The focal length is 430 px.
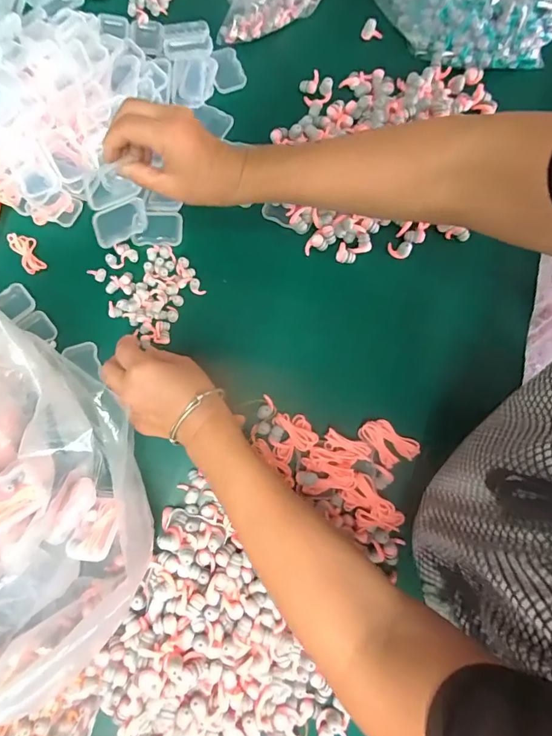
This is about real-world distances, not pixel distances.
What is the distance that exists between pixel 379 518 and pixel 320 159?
0.311 m

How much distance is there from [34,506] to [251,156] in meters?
0.334

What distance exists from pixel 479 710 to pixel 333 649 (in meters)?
0.082

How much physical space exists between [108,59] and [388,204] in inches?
13.34

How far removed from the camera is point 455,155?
330 millimetres

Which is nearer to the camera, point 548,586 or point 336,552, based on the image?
point 548,586

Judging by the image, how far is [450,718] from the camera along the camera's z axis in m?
0.201

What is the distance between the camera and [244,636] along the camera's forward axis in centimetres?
35.1

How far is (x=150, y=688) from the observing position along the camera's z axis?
1.044 ft

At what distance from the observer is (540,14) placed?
0.536 m

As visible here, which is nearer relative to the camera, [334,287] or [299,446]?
[299,446]

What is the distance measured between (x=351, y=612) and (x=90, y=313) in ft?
1.175

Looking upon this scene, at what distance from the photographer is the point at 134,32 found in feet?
1.697

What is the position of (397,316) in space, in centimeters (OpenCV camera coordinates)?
(12.7, -5.5, 48.8)

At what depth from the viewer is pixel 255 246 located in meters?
0.475

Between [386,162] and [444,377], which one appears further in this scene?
[444,377]

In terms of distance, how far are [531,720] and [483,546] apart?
0.106 metres

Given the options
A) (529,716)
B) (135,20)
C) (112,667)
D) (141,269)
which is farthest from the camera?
(135,20)

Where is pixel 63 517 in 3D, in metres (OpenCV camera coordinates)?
(-0.178, 0.125, 0.334)

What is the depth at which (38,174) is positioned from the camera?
17.33 inches

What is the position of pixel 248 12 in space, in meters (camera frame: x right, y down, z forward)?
(-0.037, -0.426, 0.522)

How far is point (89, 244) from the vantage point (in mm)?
445

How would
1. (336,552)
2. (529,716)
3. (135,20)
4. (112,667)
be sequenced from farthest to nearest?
(135,20) > (112,667) > (336,552) > (529,716)
